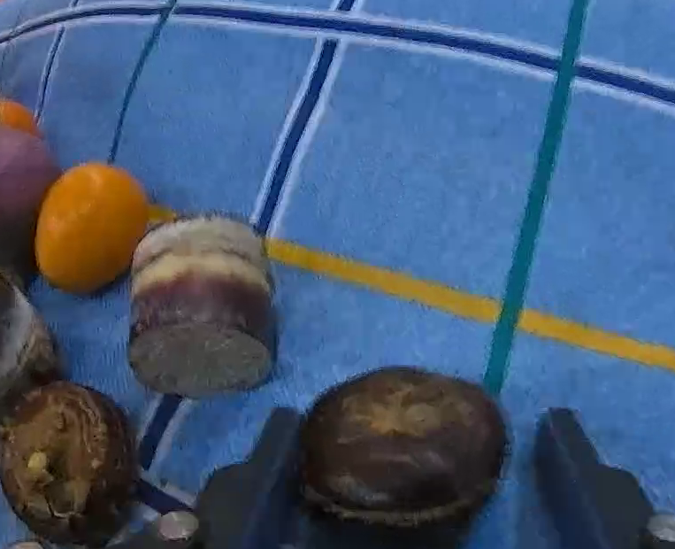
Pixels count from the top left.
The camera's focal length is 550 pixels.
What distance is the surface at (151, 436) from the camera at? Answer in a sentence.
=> Measured from the camera, the surface at (151, 436) is 0.132 m away.
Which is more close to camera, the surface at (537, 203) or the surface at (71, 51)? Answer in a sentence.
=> In this photo, of the surface at (537, 203) and the surface at (71, 51), the one closer to the camera is the surface at (537, 203).
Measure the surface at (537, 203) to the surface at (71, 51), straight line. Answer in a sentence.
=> The surface at (71, 51) lies at a distance from the surface at (537, 203) of about 0.219 m.
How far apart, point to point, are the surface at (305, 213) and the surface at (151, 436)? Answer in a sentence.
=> The distance from the surface at (305, 213) to the surface at (151, 436) is 0.078 m.
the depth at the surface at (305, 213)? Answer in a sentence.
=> The camera is separated from the surface at (305, 213) by 0.164 m.
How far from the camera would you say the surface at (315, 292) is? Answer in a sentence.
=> The range from the camera to the surface at (315, 292) is 0.151 m.
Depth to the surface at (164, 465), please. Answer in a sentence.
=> In camera coordinates, the surface at (164, 465) has a depth of 0.126 m.
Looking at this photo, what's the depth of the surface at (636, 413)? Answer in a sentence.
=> The camera is separated from the surface at (636, 413) by 0.115 m.
